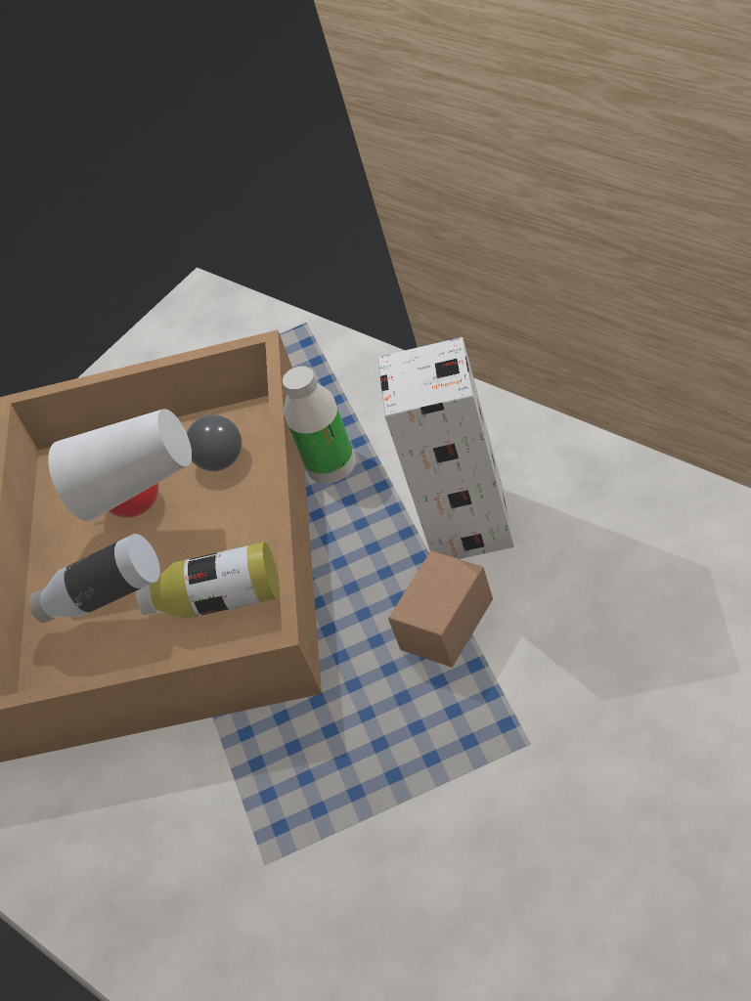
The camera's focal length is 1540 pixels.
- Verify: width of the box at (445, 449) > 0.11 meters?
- No
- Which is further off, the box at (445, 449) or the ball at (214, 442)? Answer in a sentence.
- Comparing the box at (445, 449) with the ball at (214, 442), the object at greater depth is the ball.
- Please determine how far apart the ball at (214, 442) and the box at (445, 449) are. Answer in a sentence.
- The Euclidean distance from the ball at (214, 442) to the box at (445, 449) measures 0.30 meters.
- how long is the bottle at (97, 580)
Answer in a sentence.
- Along its longest axis, the bottle at (97, 580) measures 0.13 meters.
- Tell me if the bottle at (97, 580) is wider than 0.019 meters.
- Yes
